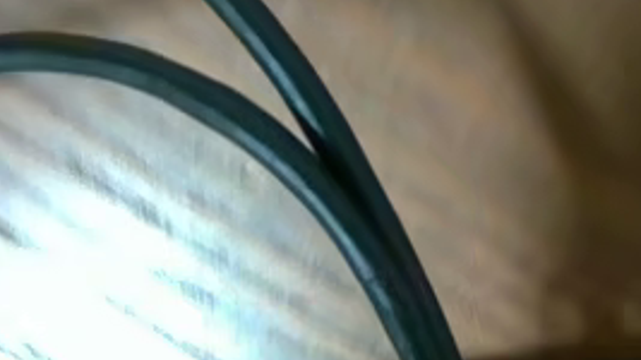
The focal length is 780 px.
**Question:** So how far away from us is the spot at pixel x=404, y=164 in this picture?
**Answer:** 11.7 cm

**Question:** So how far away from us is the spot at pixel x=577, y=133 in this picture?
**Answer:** 11.2 cm

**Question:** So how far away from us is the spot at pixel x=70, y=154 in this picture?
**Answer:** 12.7 cm

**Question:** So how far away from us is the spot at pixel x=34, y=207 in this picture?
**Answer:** 12.9 cm

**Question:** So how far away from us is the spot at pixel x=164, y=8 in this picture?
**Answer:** 11.9 cm

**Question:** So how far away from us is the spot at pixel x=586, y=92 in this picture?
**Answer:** 11.0 cm

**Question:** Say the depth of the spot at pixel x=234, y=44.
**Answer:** 11.8 cm

